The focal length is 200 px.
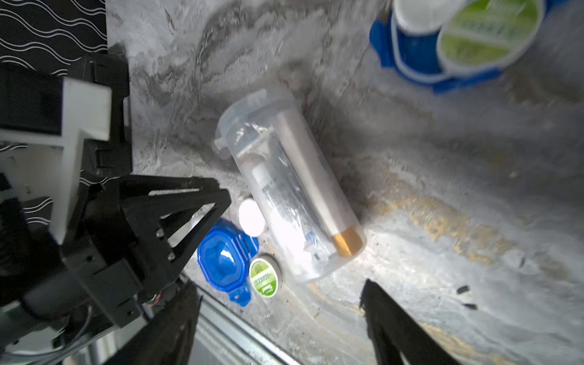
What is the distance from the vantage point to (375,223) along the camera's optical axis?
0.182 meters

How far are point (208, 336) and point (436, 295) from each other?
347 mm

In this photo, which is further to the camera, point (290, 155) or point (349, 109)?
point (349, 109)

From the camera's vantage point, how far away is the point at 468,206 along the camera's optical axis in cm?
14.6

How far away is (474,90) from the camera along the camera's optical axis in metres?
0.140

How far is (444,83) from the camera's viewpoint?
0.146 m

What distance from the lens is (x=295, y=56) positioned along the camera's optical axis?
214 millimetres

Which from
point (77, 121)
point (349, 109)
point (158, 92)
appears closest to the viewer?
point (77, 121)

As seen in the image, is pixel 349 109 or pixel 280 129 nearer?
pixel 280 129

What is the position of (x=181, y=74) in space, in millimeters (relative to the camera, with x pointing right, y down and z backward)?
(-164, -157, -330)

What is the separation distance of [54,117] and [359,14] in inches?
9.21

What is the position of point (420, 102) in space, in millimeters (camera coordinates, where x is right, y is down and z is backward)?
(107, -55, -157)

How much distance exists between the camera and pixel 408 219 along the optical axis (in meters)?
0.167

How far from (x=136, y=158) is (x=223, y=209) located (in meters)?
0.385

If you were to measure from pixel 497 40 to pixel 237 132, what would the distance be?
0.178 m

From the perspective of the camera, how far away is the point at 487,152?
13.8 cm

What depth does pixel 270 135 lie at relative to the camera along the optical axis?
0.160 meters

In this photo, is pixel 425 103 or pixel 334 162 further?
pixel 334 162

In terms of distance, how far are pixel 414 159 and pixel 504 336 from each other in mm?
127

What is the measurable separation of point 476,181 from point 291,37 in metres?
0.203

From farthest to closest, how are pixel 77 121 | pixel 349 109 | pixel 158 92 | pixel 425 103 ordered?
pixel 158 92 → pixel 349 109 → pixel 425 103 → pixel 77 121

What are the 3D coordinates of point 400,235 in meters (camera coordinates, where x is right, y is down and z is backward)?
(0.099, 0.045, -0.171)

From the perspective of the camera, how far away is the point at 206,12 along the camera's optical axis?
0.287 m
